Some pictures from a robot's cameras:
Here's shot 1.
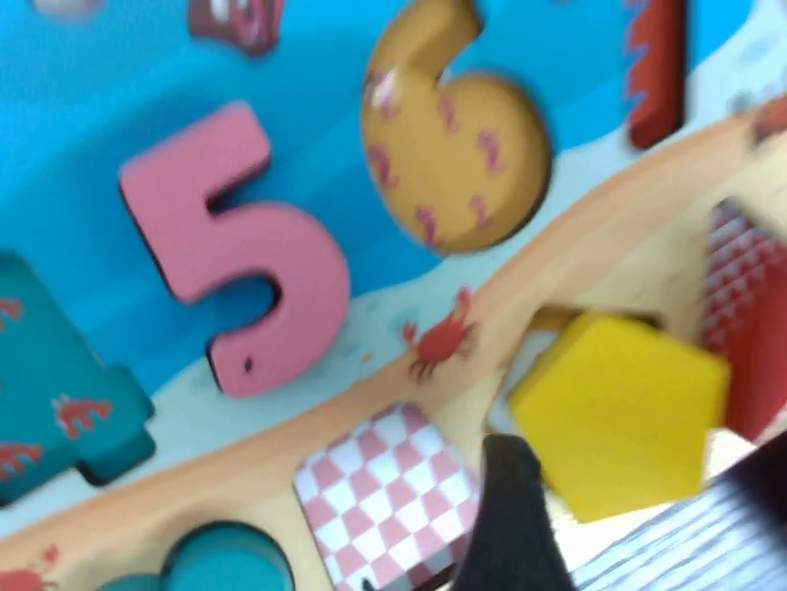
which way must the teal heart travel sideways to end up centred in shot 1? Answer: right
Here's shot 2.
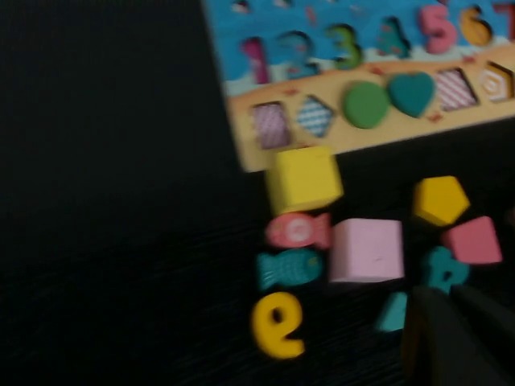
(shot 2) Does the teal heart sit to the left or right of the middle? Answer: right
